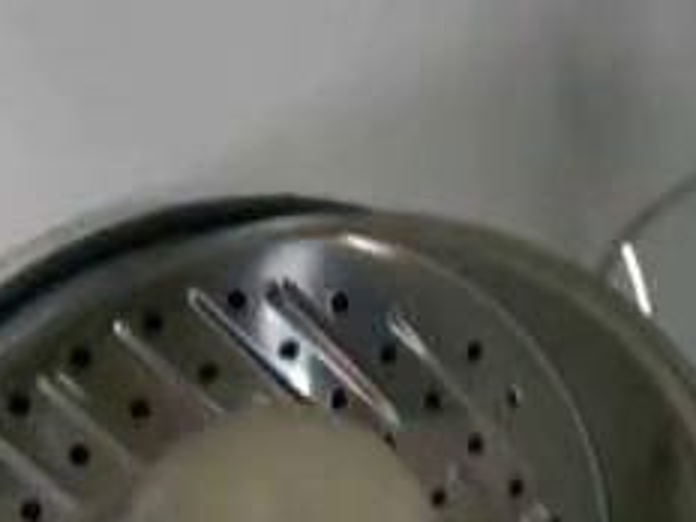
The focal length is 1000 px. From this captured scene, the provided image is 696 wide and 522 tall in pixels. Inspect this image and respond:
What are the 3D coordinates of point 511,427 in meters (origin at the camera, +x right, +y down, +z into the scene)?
(0.057, 0.060, 0.359)

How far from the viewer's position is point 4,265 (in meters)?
0.42

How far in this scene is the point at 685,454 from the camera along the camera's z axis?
0.32 meters

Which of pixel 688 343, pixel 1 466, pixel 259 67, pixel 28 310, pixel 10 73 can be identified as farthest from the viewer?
pixel 688 343

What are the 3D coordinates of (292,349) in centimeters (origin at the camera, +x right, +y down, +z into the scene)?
(-1.9, 2.9, 32.1)

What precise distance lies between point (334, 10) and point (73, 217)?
0.517 feet

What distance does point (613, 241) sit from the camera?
563 mm

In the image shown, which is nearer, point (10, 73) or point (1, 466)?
point (1, 466)

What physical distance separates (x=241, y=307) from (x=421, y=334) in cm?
6.6

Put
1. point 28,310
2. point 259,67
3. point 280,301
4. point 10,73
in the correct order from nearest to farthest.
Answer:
point 28,310, point 280,301, point 10,73, point 259,67

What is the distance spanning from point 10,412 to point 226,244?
9.5 centimetres

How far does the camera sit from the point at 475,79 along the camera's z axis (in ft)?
1.71

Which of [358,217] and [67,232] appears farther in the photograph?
[67,232]

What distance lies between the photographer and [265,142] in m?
0.47

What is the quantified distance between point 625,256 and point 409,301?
264 mm

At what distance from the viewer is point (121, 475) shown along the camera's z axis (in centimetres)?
29.7

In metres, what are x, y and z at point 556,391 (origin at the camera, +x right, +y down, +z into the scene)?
(0.074, 0.048, 0.363)

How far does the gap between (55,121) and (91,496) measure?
0.643 feet

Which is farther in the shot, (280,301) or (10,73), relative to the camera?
(10,73)

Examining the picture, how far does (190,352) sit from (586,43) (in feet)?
1.07

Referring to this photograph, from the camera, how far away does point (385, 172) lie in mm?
501

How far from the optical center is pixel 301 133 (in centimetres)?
48.1

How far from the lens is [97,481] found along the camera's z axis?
11.58 inches
